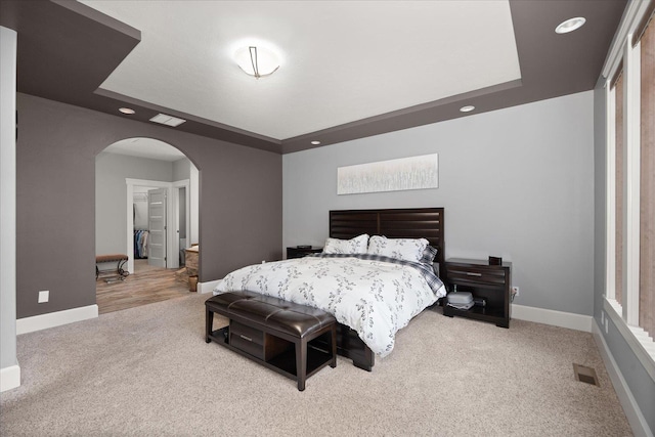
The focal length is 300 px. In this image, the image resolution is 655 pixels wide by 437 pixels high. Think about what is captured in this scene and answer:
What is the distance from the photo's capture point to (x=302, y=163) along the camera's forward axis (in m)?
5.86

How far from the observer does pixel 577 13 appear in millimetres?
1964

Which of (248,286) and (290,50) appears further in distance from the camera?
(248,286)

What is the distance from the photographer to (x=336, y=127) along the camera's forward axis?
461 cm

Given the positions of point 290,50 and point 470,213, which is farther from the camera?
point 470,213

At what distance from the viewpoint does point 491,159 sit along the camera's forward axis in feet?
12.4

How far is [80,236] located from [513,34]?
4868 mm

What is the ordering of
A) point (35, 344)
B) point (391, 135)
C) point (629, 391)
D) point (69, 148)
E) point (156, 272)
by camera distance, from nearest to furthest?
point (629, 391) < point (35, 344) < point (69, 148) < point (391, 135) < point (156, 272)

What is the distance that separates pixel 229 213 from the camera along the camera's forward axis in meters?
5.25

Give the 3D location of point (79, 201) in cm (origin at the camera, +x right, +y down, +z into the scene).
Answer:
(-298, -21, 365)

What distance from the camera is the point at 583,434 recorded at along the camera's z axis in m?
1.69

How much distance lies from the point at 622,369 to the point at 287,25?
329cm

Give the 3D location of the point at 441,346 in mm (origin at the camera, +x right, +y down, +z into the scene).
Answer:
(1063, 1191, 2828)

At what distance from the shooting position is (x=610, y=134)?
2564 mm

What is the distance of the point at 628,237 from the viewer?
1.94 m

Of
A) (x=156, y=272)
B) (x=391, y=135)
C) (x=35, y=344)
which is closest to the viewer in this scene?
(x=35, y=344)

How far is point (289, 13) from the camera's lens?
2090 millimetres

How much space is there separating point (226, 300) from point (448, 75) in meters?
3.05

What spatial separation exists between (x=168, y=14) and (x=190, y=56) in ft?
1.78

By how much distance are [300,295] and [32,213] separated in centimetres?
312

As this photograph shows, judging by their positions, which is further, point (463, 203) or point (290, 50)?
point (463, 203)

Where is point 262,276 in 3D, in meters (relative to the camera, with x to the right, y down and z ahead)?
(-0.67, 0.60, 3.12)

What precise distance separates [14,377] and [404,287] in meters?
3.09
